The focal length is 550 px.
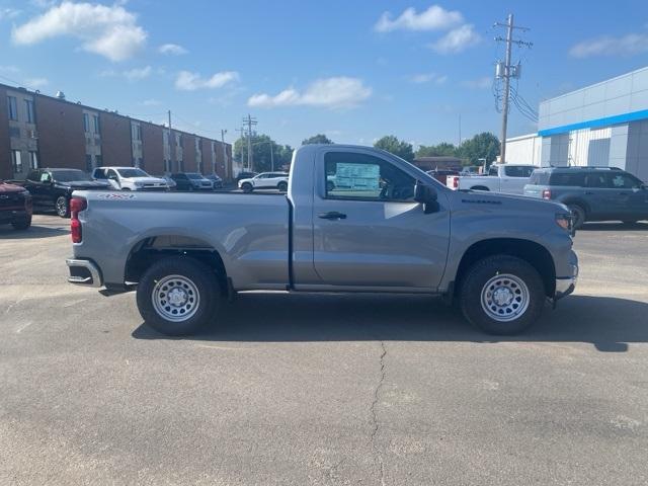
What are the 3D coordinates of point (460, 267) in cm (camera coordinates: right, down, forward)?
(149, 27, 604)

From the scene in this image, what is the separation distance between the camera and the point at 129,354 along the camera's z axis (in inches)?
213

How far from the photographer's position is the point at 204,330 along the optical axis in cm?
611

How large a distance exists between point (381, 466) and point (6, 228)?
17389 millimetres

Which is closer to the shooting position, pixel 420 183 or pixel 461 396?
pixel 461 396

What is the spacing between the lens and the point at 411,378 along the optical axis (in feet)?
15.7

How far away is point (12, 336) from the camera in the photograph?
599cm

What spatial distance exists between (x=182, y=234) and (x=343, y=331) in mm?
2035

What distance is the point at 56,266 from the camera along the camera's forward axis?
33.5ft

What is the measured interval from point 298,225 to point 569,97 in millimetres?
32534

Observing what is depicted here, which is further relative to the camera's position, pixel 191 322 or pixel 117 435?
pixel 191 322

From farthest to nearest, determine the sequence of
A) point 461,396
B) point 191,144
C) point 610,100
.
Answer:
1. point 191,144
2. point 610,100
3. point 461,396

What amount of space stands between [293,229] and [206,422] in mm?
2352

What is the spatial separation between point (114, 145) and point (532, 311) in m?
49.8

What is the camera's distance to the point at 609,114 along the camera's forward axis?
28.1m

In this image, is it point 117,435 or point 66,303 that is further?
point 66,303

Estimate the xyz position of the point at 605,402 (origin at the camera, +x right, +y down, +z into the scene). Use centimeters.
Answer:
(220, 125, 433)

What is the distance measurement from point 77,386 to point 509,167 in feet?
71.2

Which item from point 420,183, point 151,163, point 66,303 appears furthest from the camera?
point 151,163

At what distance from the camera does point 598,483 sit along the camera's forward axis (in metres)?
3.23

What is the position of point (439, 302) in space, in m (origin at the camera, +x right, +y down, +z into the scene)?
(1.56, 0.80, 7.44)

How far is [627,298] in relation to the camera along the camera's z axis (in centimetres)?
773

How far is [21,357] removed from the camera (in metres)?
5.31
